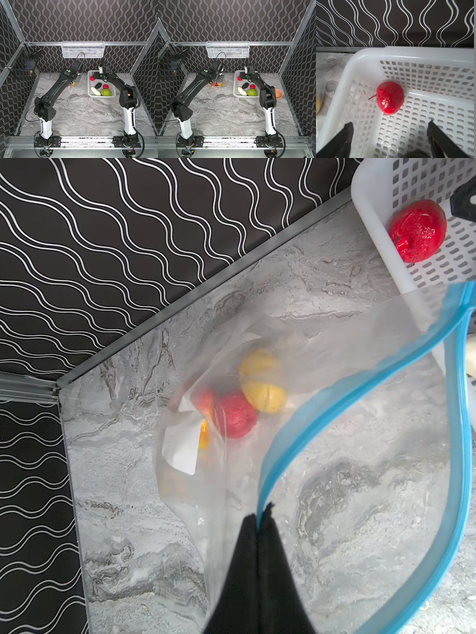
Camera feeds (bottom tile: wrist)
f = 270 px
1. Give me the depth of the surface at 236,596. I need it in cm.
6.5 centimeters.
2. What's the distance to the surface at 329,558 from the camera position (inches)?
12.6 inches.
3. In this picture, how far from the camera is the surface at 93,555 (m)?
0.473 meters.
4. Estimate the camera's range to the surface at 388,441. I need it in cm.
30.4 centimeters.
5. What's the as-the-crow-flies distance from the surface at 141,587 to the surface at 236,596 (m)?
0.446 meters.
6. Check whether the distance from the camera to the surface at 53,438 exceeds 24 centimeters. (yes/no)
Yes.
